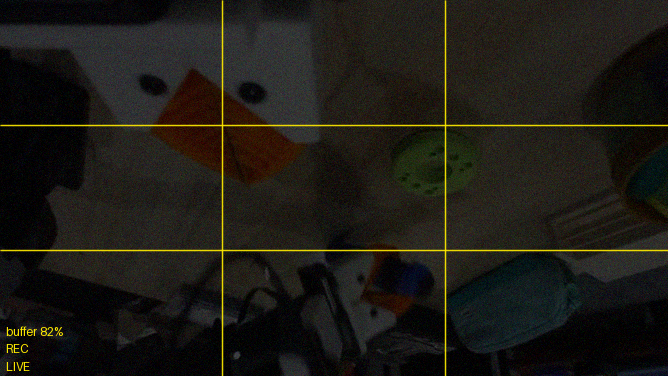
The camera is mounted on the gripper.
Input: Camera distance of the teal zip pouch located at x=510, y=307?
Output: Approximately 567 mm
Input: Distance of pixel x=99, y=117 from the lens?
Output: Approximately 414 mm
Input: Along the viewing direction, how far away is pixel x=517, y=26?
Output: Approximately 291 mm
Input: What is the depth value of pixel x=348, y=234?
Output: Approximately 559 mm
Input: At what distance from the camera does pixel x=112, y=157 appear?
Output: Approximately 467 mm
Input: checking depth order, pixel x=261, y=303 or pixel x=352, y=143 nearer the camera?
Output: Pixel x=352, y=143
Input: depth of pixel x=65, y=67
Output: Approximately 363 mm
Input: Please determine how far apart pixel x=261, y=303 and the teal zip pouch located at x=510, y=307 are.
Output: Approximately 499 mm
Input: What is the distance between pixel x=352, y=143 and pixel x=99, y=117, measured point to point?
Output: Approximately 276 mm
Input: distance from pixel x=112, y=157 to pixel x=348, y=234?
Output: Approximately 325 mm
